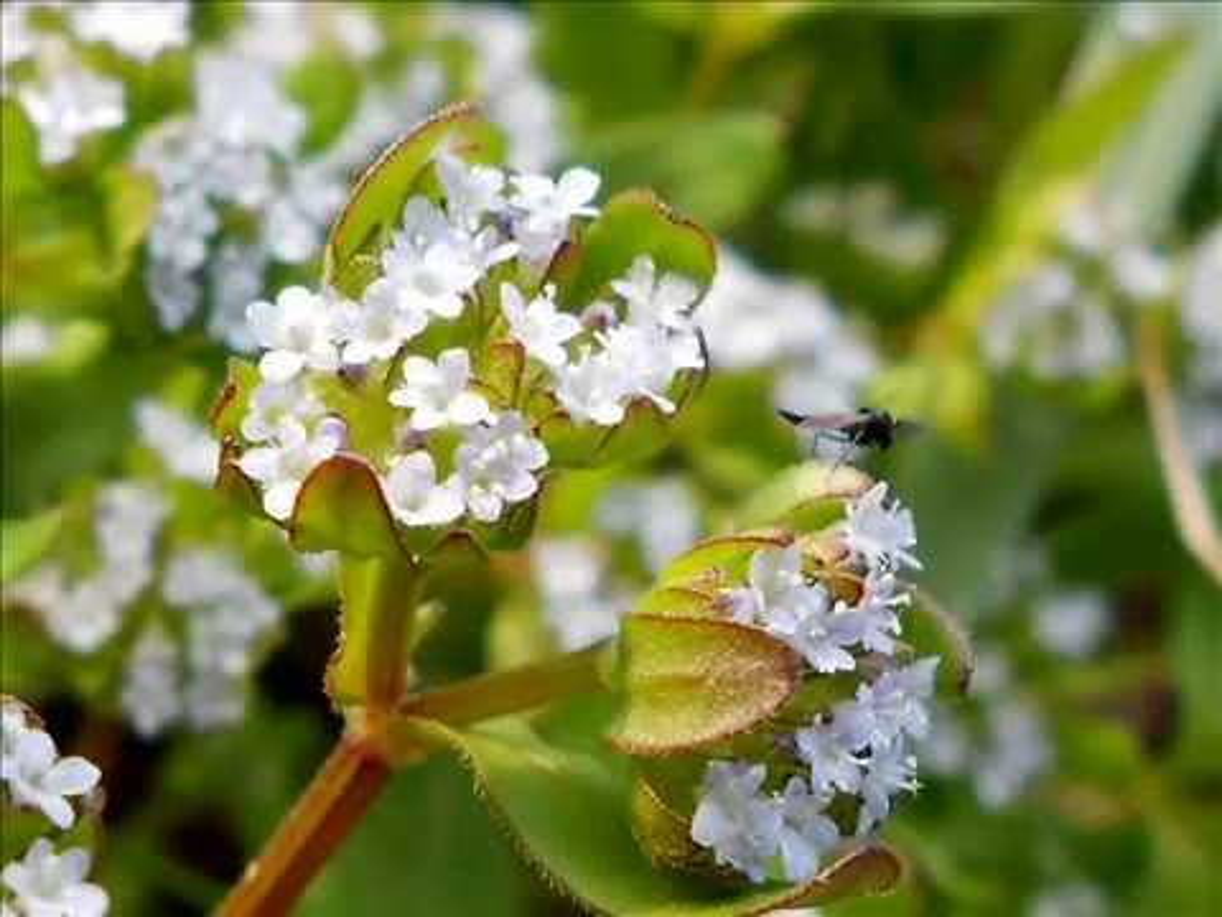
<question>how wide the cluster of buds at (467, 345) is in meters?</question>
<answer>0.010m</answer>
